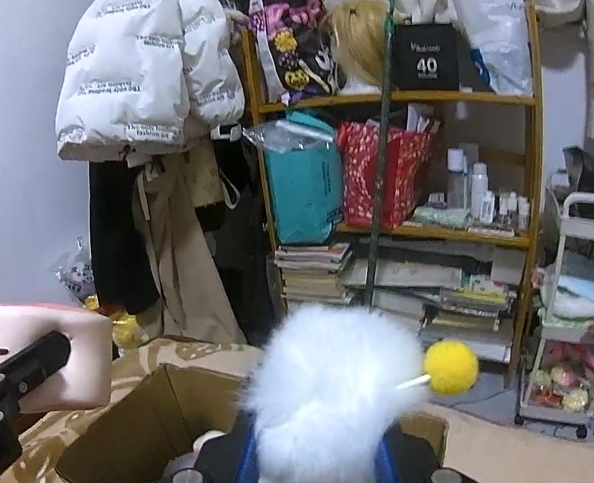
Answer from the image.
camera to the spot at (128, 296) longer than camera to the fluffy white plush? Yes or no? yes
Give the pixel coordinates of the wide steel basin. This photo doesn't show any wide steel basin.
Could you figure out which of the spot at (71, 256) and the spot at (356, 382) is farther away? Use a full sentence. Looking at the spot at (71, 256) and the spot at (356, 382), the one further back is the spot at (71, 256).
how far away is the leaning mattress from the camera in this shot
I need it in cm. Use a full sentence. I'd need a view that shows the leaning mattress, and this one doesn't.
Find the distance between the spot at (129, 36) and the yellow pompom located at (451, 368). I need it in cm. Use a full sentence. The spot at (129, 36) and the yellow pompom located at (451, 368) are 87.1 cm apart.
